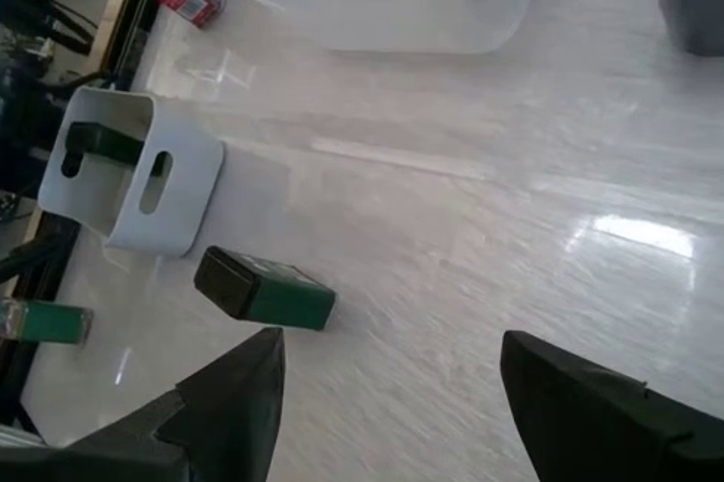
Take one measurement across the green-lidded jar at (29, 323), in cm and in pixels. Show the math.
Real span ≈ 4.3 cm
Edge pixels: (28, 339), (31, 300)
Span in the image = √((31 - 28)² + (339 - 300)²) = 39 px
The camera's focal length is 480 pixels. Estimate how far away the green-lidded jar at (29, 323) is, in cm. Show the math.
Distance = focal length × real span / span in the image = 480 × 4.3 / 39 = 52.9 cm
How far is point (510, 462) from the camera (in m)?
0.257
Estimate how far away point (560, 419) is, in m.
0.083
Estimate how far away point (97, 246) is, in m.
0.600
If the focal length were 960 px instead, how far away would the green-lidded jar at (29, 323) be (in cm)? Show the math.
Distance = focal length × real span / span in the image = 960 × 4.3 / 39 = 105.8 cm
